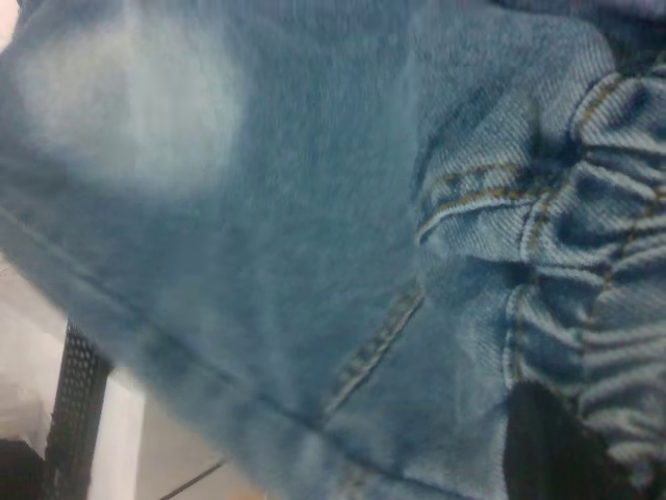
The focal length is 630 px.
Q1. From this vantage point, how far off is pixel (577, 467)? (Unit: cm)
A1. 9.2 centimeters.

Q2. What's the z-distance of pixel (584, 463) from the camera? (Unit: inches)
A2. 3.7 inches.

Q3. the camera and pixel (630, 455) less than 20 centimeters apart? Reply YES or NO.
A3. YES.

